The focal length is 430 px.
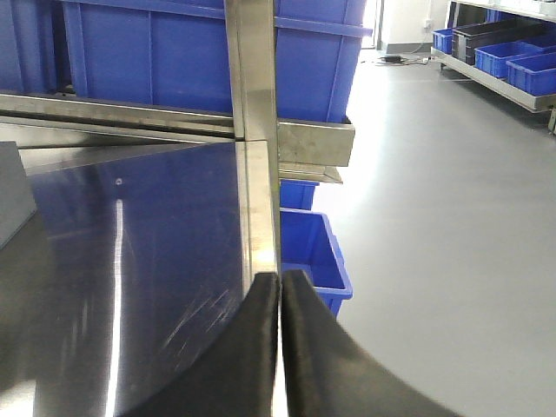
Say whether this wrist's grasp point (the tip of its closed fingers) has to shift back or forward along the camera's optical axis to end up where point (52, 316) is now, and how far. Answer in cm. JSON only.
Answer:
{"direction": "forward", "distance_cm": 20.3}

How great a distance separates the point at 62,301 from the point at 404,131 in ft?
9.402

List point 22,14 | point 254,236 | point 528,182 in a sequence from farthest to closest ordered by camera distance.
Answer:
point 528,182 > point 22,14 > point 254,236

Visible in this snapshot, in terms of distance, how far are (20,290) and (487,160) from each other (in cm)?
260.0

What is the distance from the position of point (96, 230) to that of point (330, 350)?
40.3cm

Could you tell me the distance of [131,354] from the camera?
29.2 cm

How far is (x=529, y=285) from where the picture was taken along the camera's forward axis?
153.8cm

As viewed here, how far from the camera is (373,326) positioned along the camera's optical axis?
137.1cm

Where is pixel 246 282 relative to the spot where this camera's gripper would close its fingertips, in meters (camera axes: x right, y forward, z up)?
(-0.027, 0.240, -0.044)

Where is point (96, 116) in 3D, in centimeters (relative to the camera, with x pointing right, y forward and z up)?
(-27.8, 66.6, 11.9)

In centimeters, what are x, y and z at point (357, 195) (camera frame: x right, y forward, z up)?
(39.9, 216.8, -0.3)

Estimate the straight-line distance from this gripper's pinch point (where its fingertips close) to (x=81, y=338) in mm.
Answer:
242

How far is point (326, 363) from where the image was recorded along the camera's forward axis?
0.240 ft

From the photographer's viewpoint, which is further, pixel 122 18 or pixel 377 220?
pixel 377 220

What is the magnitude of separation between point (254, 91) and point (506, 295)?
1.299 meters

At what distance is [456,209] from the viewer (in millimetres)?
2022

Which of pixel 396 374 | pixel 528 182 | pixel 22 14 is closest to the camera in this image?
pixel 22 14

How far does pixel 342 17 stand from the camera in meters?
0.669

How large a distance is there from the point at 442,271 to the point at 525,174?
109.2 cm

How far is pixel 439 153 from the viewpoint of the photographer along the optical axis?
8.587 ft

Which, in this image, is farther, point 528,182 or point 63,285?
point 528,182

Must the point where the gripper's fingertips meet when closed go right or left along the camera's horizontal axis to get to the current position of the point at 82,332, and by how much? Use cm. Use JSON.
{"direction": "left", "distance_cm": 14.0}

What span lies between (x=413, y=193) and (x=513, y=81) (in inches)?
59.15

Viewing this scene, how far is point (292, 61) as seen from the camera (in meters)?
0.695

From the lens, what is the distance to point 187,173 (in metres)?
0.555

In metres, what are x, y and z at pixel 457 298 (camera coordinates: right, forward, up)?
(0.613, 1.485, -0.356)
